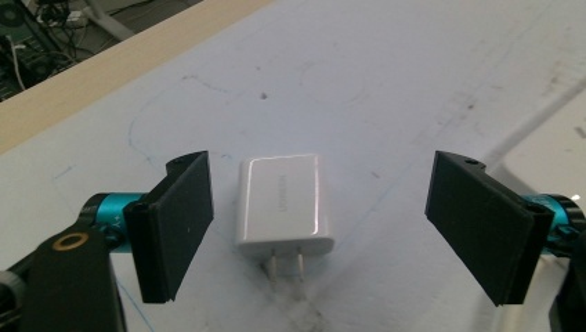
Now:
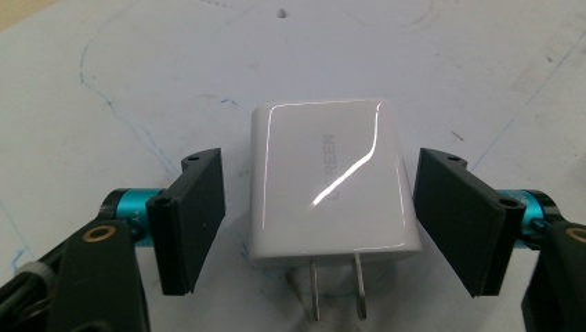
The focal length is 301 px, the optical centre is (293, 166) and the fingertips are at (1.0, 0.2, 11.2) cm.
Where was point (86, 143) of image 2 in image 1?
[133, 184]
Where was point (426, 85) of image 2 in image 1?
[357, 142]
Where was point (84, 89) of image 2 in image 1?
[132, 149]
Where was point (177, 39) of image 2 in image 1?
[193, 115]
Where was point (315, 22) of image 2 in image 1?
[286, 102]
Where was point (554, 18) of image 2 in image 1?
[444, 96]
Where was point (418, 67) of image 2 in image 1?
[352, 130]
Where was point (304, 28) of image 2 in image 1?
[278, 105]
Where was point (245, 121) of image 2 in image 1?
[236, 168]
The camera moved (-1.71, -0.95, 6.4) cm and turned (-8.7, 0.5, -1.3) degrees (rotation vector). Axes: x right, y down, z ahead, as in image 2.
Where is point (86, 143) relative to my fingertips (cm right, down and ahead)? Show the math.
Same point in image 1: (133, 184)
Lens distortion: small
Corrected for the turn = (133, 184) rotated by (8.7, -0.5, 1.3) degrees = (129, 134)
Parallax in x = 129 - 86 = 43 px
Pixels from centre = 129 - 293 = -164 px
Depth = (focal length * move right - pixels from centre * move ahead) / parallax = (301 * (-1.71) - (-164) * 6.4) / 43 = (-514.71 - (-1049.6)) / 43 = 534.89 / 43 = 12.4 cm
Right of the camera = (x - centre x) * depth / focal length = (86 - 293) * 12.4 / 301 = -8.5 cm
Down from the camera = (y - centre y) * depth / focal length = (143 - 166) * 12.4 / 301 = -0.9 cm
From the fingertips = (right, down, depth) - fingertips = (-8.5, -0.9, 12.4) - (1.0, 0.2, 11.2) = (-9.5, -1.1, 1.2) cm
Would closing now pinch that exact spot? no
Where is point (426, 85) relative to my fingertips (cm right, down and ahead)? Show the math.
Same point in image 1: (357, 142)
Lens distortion: small
Corrected for the turn = (357, 142) rotated by (8.7, -0.5, 1.3) degrees = (357, 97)
Parallax in x = 357 - 426 = -69 px
Pixels from centre = 357 - 293 = 64 px
Depth = (focal length * move right - pixels from centre * move ahead) / parallax = (301 * (-1.71) - 64 * 6.4) / (-69) = (-514.71 - 409.6) / (-69) = -924.31 / (-69) = 13.4 cm
Right of the camera = (x - centre x) * depth / focal length = (426 - 293) * 13.4 / 301 = 5.9 cm
Down from the camera = (y - centre y) * depth / focal length = (85 - 166) * 13.4 / 301 = -3.6 cm
From the fingertips = (right, down, depth) - fingertips = (5.9, -3.6, 13.4) - (1.0, 0.2, 11.2) = (4.9, -3.8, 2.2) cm
Would closing now pinch that exact spot? no
